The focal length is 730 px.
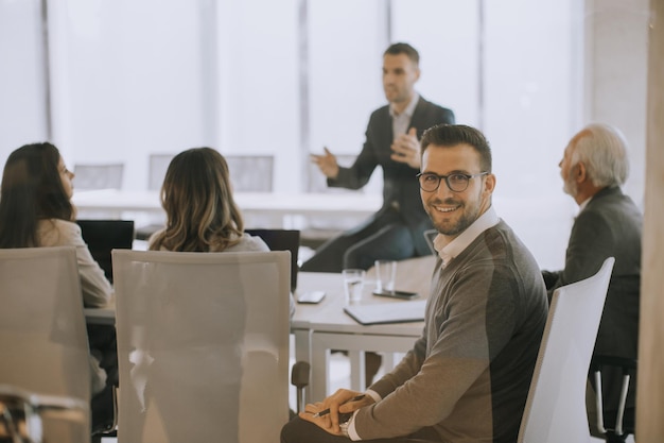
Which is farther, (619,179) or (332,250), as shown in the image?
(332,250)

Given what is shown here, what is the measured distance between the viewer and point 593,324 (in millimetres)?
1451

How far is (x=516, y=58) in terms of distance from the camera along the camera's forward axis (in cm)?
482

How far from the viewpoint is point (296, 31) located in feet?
19.4

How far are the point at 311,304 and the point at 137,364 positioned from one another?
57 centimetres

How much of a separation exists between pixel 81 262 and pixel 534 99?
3.81m

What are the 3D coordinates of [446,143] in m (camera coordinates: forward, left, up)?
(1.47, -0.23, 0.16)

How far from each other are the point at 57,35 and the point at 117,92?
839 millimetres

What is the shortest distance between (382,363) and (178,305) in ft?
4.17

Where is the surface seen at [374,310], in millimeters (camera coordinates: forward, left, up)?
(1942, -114, -236)

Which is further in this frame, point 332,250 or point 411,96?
point 332,250

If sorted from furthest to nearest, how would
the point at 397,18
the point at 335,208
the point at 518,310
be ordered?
the point at 397,18, the point at 335,208, the point at 518,310

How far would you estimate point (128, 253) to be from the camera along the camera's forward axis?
1562 mm

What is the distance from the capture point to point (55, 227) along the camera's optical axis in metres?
2.01

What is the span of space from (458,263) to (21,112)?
4.62 ft

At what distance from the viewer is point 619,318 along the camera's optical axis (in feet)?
5.43

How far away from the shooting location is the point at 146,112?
10.7 feet

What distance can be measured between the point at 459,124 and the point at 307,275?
41.3 inches

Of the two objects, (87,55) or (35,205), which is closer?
(35,205)

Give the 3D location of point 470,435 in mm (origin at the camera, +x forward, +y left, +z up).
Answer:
(1469, -277, -427)

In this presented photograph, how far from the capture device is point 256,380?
5.42 ft

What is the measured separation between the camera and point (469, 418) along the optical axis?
146 centimetres

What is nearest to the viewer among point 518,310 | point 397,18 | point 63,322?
point 518,310
